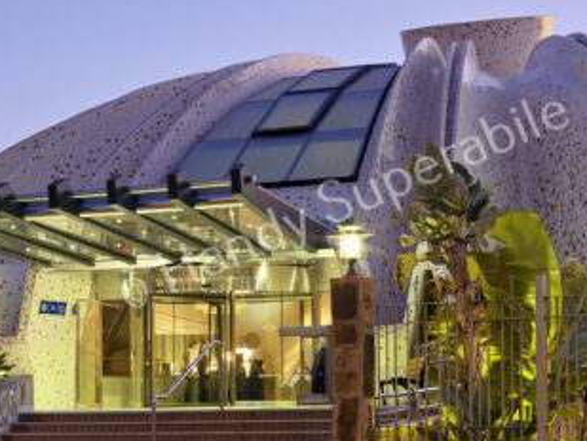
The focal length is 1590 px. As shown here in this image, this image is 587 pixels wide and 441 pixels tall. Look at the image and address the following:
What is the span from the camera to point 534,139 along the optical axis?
4044 cm

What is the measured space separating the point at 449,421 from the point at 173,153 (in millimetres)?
26201

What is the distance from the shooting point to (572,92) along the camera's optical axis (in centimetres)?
4109

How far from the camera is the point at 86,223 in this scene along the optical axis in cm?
2836

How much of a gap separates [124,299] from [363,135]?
875cm

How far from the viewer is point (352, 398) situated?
50.4 feet

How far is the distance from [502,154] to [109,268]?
12.4 meters

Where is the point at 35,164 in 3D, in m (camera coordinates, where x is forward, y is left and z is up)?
(43.10, 6.99, 1.52)

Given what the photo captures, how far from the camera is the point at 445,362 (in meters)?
15.4

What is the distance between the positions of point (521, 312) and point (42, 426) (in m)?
11.2

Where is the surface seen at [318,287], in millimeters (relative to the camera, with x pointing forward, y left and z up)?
(31079, -484, -1313)

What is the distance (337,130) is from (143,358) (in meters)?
9.55

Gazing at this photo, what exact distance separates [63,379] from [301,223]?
7.05m

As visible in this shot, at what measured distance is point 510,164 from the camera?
132 ft

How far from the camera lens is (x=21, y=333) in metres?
31.7

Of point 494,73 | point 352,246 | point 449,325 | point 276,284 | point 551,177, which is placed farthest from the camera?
point 494,73

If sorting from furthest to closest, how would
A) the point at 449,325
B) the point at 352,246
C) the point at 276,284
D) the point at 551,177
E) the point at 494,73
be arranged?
the point at 494,73
the point at 551,177
the point at 276,284
the point at 352,246
the point at 449,325

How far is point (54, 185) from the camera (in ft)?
85.1

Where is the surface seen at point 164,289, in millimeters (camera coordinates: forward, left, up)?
(32089, 2596, -1390)

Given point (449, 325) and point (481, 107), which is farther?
point (481, 107)

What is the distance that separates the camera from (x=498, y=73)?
4922cm

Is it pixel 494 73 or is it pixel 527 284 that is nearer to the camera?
pixel 527 284
